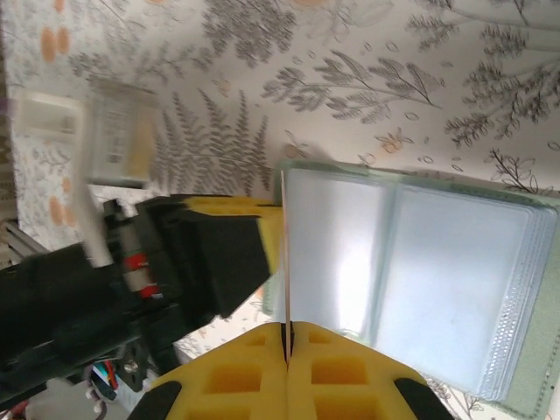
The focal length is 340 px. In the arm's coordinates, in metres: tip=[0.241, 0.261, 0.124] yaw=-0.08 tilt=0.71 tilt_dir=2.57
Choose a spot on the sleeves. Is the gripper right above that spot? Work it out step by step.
Sleeves: pixel (437, 279)
Where the gripper would land: (410, 252)
Gap right in the picture: about 0.014 m
Gap up in the picture: about -0.013 m
Picture right, in the arm's axes = (cos(yaw), sin(yaw)) = (cos(-0.08), sin(-0.08)) = (0.997, -0.080)
Picture up, in the arm's axes = (-sin(yaw), cos(yaw)) = (0.080, 0.997)
Move = gap right * picture right + gap up * picture up = 0.014 * (0.997, -0.080) + (-0.013) * (0.080, 0.997) = (0.013, -0.014) m
New position = tip + move = (0.241, 0.261) + (0.013, -0.014) = (0.254, 0.247) m
Distance to move = sqrt(0.013^2 + (-0.014)^2) = 0.019 m
Lined up (within 0.02 m)? 0.019 < 0.02, so yes
